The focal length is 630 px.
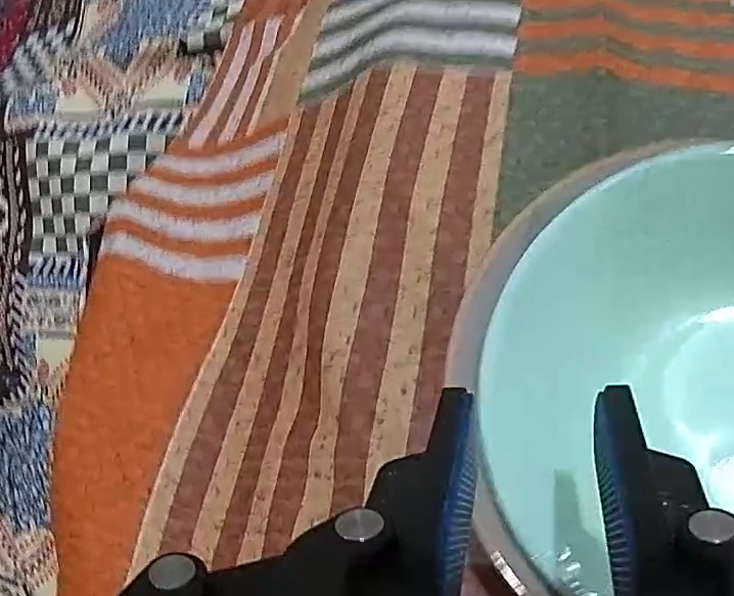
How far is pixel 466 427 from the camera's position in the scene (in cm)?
11.2

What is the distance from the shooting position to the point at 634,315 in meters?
0.16

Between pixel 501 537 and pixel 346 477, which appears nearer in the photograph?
pixel 501 537

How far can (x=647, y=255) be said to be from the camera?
0.533 feet

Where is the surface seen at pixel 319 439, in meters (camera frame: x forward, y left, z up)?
(0.205, 0.017, -0.046)

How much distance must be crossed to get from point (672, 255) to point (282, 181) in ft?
0.64

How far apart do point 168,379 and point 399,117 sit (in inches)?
5.86

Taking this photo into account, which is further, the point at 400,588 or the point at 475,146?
the point at 475,146

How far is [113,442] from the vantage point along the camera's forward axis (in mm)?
240

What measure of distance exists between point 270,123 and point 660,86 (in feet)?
0.67

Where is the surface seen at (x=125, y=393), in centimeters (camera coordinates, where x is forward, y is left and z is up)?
(25.3, 10.5, -4.1)

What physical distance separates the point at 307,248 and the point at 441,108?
0.08 m

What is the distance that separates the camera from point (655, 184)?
0.516 ft

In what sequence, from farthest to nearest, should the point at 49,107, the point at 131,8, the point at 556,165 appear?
the point at 131,8
the point at 49,107
the point at 556,165

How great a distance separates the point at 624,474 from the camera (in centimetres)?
8.8

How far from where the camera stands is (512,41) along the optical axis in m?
0.28

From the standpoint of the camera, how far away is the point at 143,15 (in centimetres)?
48.7
